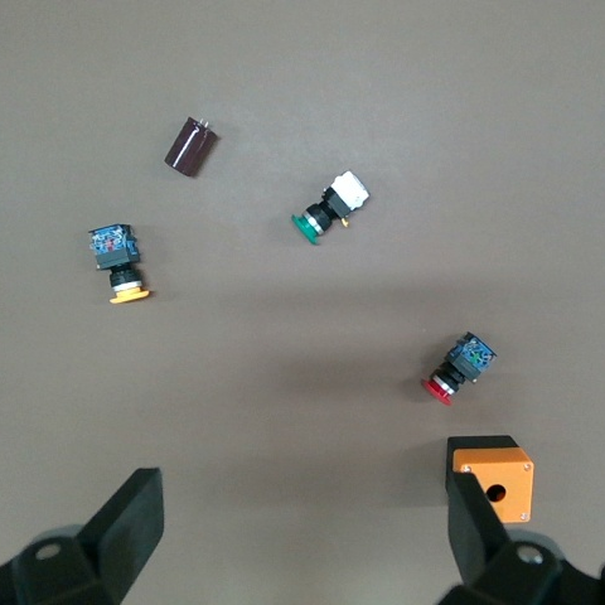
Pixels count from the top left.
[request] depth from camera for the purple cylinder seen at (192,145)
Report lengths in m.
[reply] 0.476 m
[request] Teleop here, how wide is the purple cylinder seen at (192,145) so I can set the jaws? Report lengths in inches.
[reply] 1.2 in
